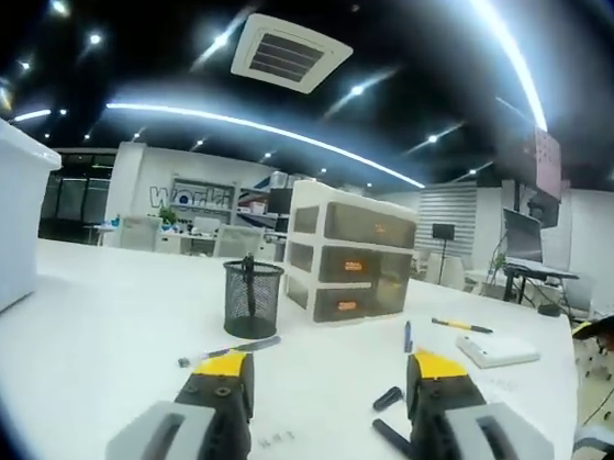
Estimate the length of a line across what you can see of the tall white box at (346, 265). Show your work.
Physical span ≈ 21.3 cm
Edge pixels: (340, 319), (356, 194)
Apparent span = √((356 − 340)² + (319 − 194)²) = 126 px
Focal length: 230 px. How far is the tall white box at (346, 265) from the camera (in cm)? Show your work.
Distance = focal length × physical span / apparent span = 230 × 21.3 / 126 = 38.9 cm
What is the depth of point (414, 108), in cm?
257.4
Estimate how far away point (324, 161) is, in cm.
505.2
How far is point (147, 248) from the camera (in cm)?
165.9
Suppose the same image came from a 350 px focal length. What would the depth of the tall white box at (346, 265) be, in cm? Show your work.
Distance = focal length × physical span / apparent span = 350 × 21.3 / 126 = 59.2 cm
